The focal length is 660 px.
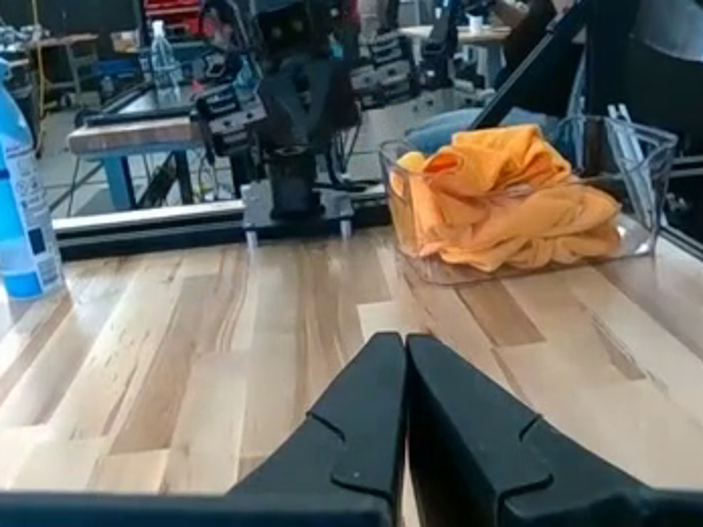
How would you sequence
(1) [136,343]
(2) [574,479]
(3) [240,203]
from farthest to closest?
(3) [240,203]
(1) [136,343]
(2) [574,479]

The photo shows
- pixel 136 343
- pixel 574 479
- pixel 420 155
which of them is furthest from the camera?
pixel 420 155

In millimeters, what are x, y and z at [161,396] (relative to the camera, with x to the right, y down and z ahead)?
(-135, 94, 466)

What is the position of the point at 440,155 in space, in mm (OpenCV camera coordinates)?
(78, -95, 574)

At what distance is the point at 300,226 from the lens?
749 millimetres

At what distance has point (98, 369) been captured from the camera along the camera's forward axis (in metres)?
0.509

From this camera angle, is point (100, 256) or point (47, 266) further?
point (100, 256)

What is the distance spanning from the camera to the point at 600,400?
41.3 centimetres

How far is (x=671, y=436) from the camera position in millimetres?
374

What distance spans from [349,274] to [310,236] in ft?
0.450

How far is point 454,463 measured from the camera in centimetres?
7.3

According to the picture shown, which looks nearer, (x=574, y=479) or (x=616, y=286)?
(x=574, y=479)

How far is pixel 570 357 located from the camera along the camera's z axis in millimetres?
462

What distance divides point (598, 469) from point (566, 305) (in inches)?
19.48

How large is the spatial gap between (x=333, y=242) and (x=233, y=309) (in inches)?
6.88

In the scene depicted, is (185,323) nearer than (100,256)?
Yes

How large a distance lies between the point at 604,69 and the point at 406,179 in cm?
35.0

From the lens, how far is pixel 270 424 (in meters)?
0.422

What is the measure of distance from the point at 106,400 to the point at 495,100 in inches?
19.72

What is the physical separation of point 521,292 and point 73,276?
466 mm

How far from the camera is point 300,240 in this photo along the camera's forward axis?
29.42 inches

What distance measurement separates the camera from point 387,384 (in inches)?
3.28

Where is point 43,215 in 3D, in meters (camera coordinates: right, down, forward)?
(-0.304, -0.047, 0.643)
